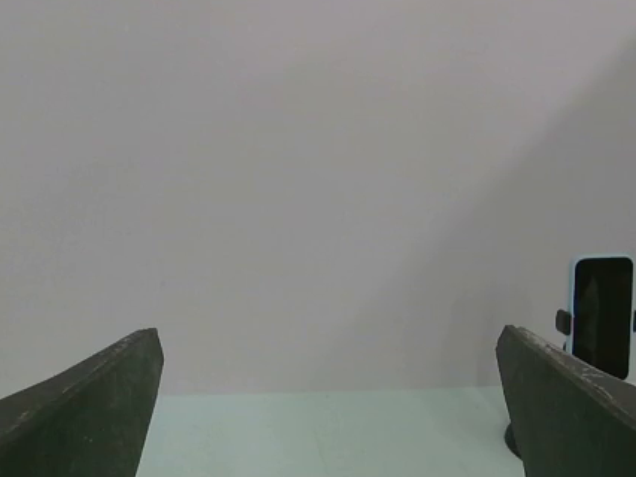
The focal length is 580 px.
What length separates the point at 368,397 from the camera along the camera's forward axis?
83.1cm

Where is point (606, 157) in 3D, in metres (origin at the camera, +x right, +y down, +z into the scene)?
(0.409, -0.115, 0.811)

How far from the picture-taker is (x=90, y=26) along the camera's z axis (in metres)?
0.633

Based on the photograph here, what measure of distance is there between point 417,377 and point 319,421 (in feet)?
0.581

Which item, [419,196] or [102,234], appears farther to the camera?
[419,196]

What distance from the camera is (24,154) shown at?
2.158 ft

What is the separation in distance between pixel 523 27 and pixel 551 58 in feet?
0.193

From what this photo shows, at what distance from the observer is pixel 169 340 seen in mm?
747

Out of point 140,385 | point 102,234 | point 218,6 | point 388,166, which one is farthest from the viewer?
point 388,166

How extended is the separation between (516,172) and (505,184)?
21mm

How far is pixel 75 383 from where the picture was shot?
103 mm

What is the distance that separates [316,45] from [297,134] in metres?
0.106

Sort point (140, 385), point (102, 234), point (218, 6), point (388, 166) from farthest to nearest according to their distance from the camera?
1. point (388, 166)
2. point (102, 234)
3. point (218, 6)
4. point (140, 385)

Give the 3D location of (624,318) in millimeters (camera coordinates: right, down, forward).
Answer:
(342, 89, 632)

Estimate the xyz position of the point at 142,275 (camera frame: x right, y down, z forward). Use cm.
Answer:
(-21.8, 4.6, 72.6)

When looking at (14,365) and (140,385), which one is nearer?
(140,385)

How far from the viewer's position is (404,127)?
737 mm

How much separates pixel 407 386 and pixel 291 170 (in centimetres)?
37.1

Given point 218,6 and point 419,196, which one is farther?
point 419,196

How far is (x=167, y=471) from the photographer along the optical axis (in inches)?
25.31

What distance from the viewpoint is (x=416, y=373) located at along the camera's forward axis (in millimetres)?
854

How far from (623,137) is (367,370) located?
1.608 ft

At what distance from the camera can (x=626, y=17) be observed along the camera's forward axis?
0.752 m
